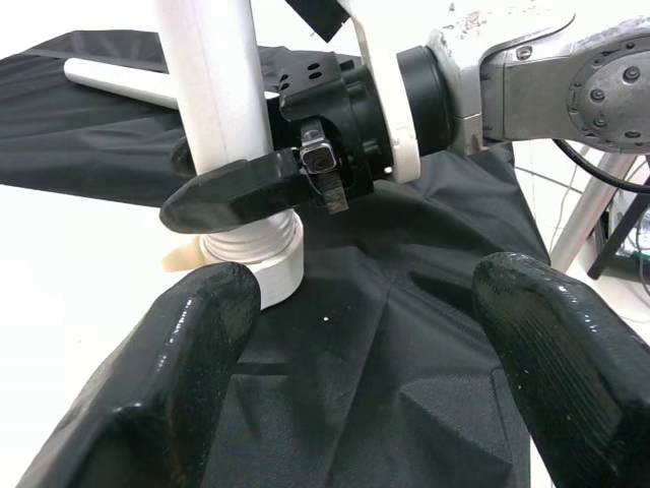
(1) Along the viewing direction, how far away is the spot at (222,340)?
Solution: 80mm
(2) Give me the depth of the spot at (425,398).
Solution: 187mm
(3) What's the range from the camera to the spot at (445,415)?
Solution: 181mm
(4) I want to know how far the spot at (501,298) is from the camera.
Solution: 88mm
(5) Compared with the spot at (334,207), is the spot at (316,304) farther from the camera?
Solution: Yes
(6) If I drew a straight line from the spot at (397,362) to the spot at (425,398), how long would it be?
Solution: 21mm
